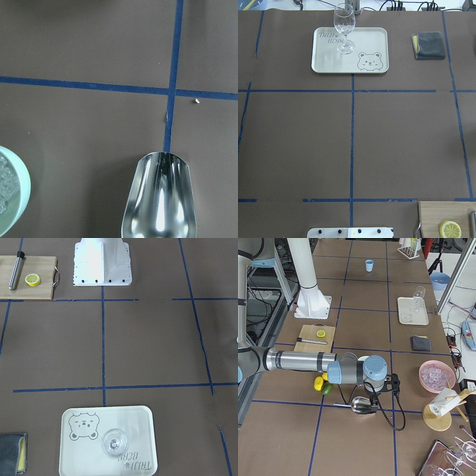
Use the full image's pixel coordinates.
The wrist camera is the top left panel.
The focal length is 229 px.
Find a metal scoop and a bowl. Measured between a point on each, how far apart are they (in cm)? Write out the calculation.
Metal scoop: pixel (159, 198), depth ≈ 31.5 cm
Bowl: pixel (24, 189), depth ≈ 31.5 cm
Gap in the image plane ≈ 18.6 cm
Depth gap = 31.5 - 31.5 = 0.0 cm
Total distance = sqrt(gap in the image plane^2 + depth gap^2) = sqrt(18.6^2 + 0.0^2) = 18.6 cm
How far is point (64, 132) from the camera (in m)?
0.352
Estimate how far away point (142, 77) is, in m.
0.345
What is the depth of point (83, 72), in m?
0.353
